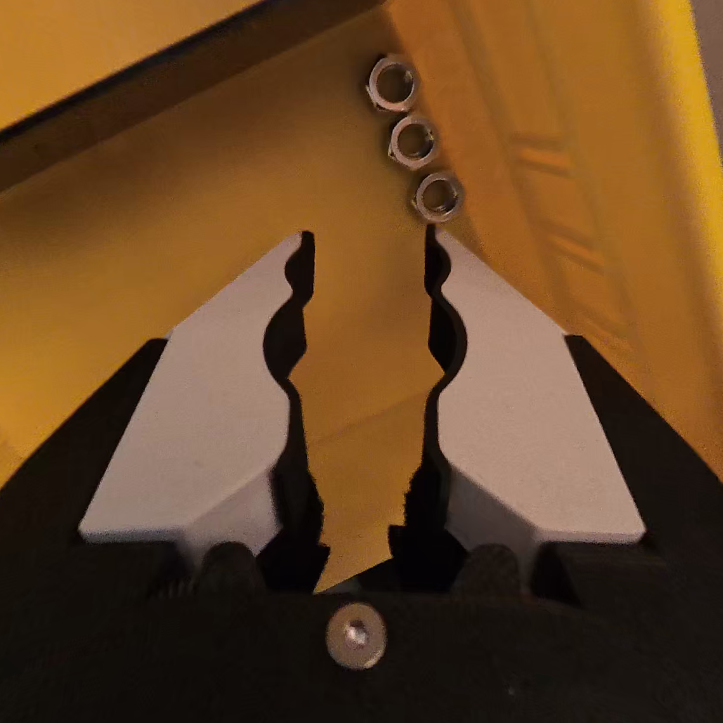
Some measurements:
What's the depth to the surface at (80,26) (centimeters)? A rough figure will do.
13 centimeters
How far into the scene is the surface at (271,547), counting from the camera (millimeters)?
194 millimeters
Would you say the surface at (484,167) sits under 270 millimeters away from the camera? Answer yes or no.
yes
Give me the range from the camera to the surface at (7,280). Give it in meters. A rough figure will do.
0.16 meters
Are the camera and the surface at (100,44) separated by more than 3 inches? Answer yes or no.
yes
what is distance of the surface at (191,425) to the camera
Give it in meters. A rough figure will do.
0.08 meters
